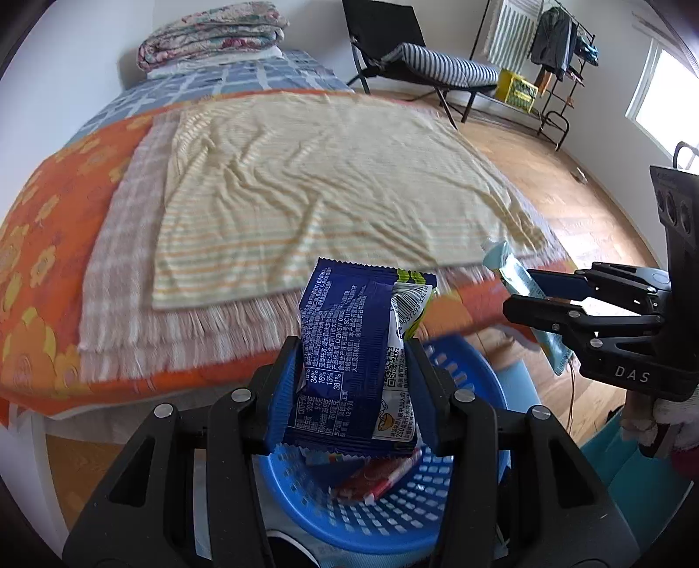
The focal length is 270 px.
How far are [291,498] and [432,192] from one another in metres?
0.371

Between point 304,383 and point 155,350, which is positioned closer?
point 304,383

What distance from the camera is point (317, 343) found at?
10.7cm

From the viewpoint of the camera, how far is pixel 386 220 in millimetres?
273

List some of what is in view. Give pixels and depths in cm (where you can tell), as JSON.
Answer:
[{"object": "folding chair", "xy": [419, 57], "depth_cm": 77.4}, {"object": "blue basket", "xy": [480, 385], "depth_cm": 26.1}, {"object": "dark blue snack wrapper", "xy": [349, 349], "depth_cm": 10.6}, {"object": "bed", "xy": [39, 271]}, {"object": "folded quilt", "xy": [214, 32]}, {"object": "striped cream towel", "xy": [331, 184], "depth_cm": 29.5}]

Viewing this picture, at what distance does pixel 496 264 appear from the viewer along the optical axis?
0.502 feet

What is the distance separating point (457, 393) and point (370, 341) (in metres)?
0.042

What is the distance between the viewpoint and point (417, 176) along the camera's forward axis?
346 mm

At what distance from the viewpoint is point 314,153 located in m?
0.330

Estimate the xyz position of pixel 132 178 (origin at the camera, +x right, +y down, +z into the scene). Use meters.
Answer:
(-0.303, -0.136, 0.264)

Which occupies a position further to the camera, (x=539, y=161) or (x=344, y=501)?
(x=539, y=161)

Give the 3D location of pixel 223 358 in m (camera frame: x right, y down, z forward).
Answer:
(-0.092, 0.059, 0.174)

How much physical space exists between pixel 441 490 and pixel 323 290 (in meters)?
0.293

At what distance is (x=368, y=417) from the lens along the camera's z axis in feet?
0.321

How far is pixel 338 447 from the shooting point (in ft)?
0.316

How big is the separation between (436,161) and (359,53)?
1.243 m

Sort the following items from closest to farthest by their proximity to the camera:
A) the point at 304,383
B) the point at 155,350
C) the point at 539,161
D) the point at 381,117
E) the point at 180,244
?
the point at 304,383
the point at 155,350
the point at 180,244
the point at 381,117
the point at 539,161

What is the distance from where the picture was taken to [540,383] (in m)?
0.527
